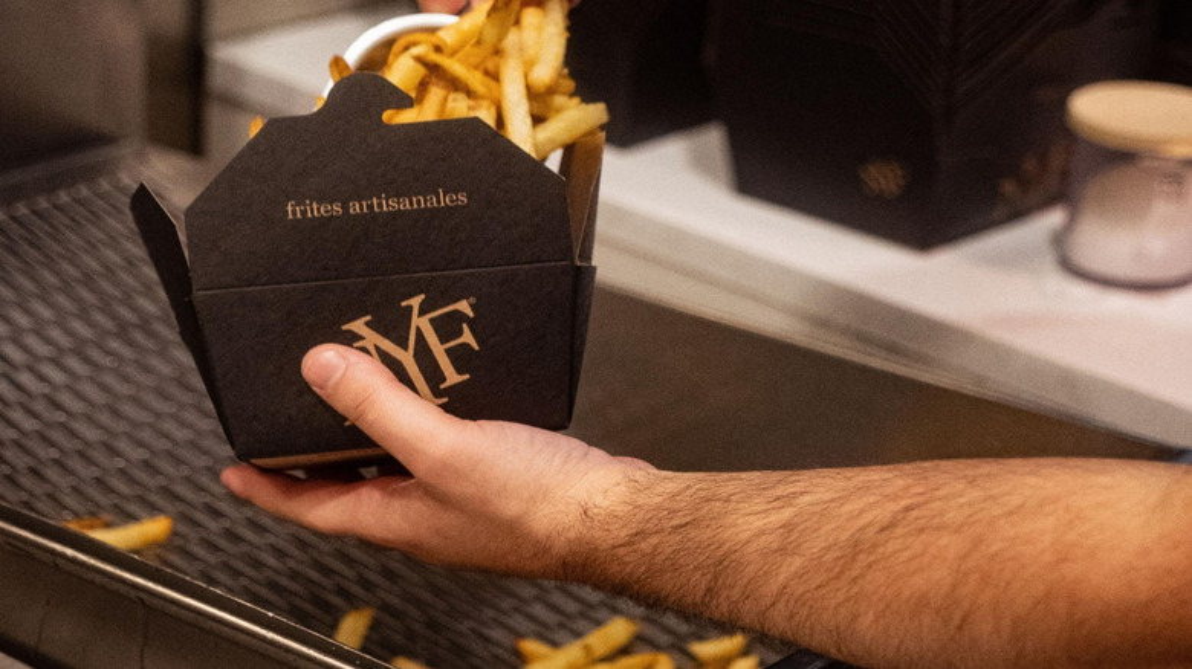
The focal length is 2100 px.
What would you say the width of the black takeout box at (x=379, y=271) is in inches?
6.7in.
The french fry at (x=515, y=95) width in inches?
0.4in.
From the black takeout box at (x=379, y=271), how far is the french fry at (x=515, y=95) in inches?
3.8in.
